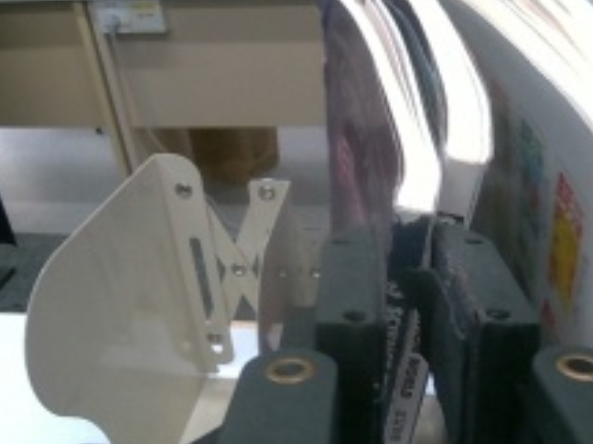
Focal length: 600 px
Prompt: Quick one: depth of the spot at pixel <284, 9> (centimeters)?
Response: roughly 144.2 centimeters

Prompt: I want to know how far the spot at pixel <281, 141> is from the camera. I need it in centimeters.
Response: roughly 232.6 centimeters

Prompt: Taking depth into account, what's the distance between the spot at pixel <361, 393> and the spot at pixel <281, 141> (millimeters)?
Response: roughly 2275 millimeters

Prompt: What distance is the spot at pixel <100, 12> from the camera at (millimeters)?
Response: roughly 1526 millimeters

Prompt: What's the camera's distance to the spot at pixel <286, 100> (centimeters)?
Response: roughly 157.3 centimeters

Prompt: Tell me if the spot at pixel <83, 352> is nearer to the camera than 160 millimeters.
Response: no

